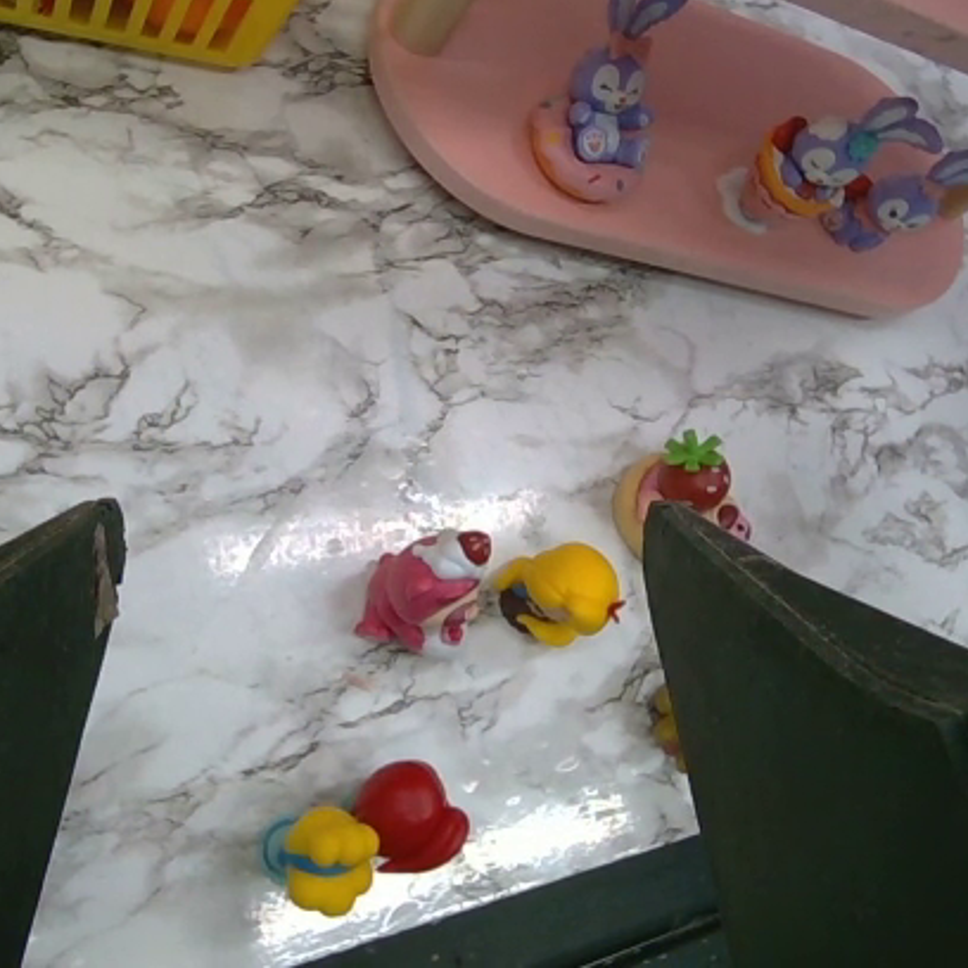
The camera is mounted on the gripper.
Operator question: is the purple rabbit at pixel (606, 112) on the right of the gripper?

yes

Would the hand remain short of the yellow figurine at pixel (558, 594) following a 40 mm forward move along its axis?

yes

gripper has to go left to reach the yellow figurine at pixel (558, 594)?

no

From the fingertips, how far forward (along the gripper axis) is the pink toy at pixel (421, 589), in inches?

3.2 in

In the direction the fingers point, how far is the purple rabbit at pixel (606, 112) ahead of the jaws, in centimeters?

30.5 cm

